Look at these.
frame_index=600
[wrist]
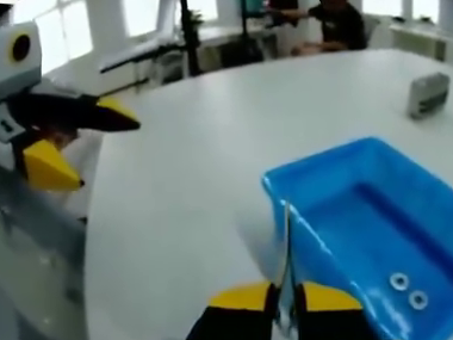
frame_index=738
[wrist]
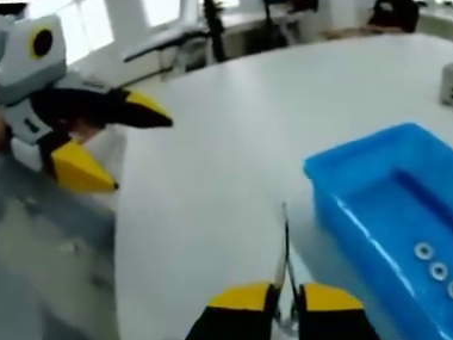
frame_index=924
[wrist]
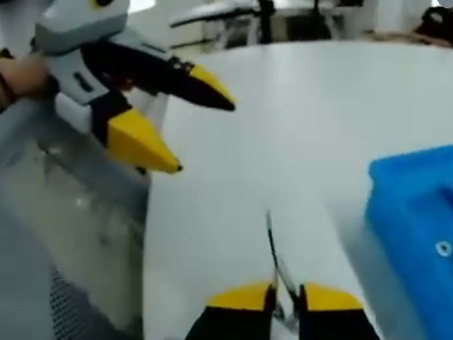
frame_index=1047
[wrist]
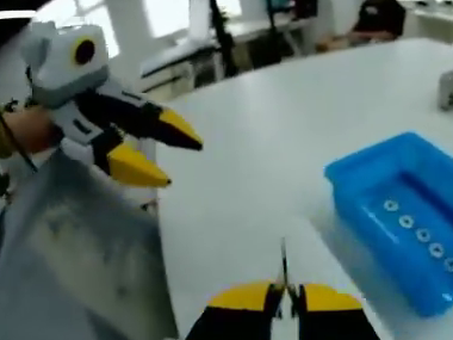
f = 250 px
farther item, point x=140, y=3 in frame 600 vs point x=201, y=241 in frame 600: point x=140, y=3 in frame 600
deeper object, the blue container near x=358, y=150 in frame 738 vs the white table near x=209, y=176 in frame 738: the white table
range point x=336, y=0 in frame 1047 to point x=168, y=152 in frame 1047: 3.898 m
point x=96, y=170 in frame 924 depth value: 0.225 m
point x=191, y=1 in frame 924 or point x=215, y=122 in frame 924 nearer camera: point x=215, y=122 in frame 924
